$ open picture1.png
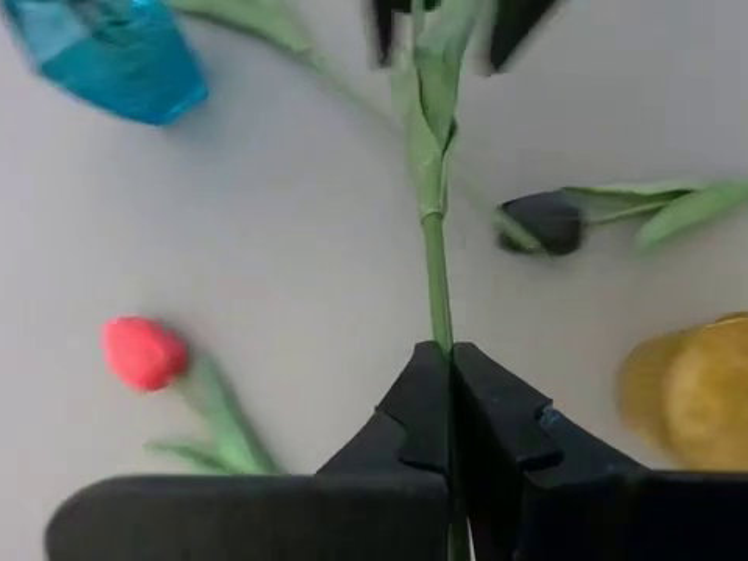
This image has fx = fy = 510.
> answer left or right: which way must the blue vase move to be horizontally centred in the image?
right
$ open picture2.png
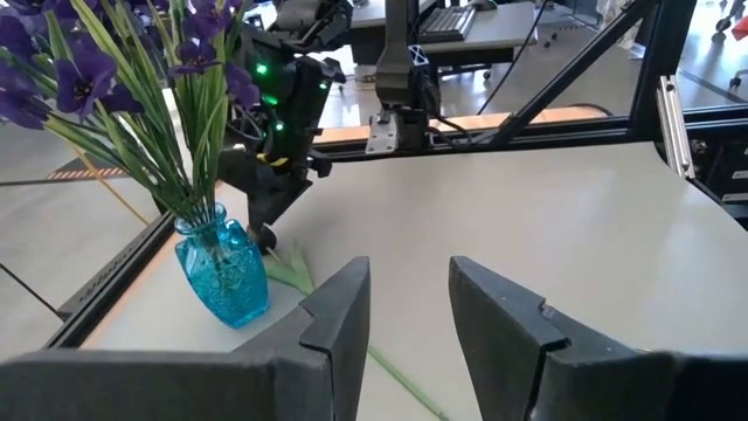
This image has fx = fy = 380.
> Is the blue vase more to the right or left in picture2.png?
left
